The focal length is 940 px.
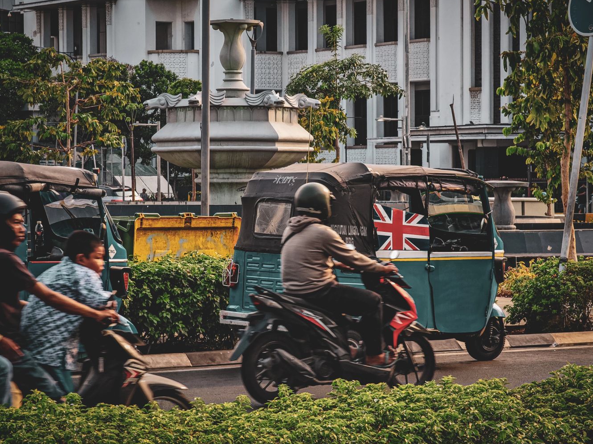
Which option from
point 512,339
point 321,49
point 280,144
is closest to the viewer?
point 512,339

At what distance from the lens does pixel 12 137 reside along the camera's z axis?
31558 millimetres

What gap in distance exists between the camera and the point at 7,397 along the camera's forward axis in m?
5.21

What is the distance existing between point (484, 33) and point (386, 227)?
42.7m

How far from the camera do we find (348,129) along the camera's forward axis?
139ft

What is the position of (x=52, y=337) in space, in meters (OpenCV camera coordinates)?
(-1.42, 0.67, 5.47)

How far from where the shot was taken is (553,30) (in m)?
14.6

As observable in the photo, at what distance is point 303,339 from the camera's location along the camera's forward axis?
736cm

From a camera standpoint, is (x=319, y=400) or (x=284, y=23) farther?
(x=284, y=23)

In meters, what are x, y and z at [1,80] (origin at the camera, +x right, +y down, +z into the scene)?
(-15.41, -7.38, 49.03)

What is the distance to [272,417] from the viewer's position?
15.6 feet

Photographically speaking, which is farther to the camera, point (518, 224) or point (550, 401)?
point (518, 224)

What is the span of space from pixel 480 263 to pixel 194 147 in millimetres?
8711

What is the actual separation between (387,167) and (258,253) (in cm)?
163

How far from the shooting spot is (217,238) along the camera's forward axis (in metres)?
13.9

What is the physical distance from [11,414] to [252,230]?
18.3 ft

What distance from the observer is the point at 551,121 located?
1589 cm

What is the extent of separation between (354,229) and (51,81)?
2580cm

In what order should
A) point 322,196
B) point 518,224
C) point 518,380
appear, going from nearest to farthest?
point 322,196
point 518,380
point 518,224

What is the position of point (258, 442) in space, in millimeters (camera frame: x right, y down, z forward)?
(-176, 1013, 4320)

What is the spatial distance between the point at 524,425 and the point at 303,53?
5636 centimetres

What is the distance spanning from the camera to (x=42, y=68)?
31.0 meters

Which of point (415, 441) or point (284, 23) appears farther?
point (284, 23)
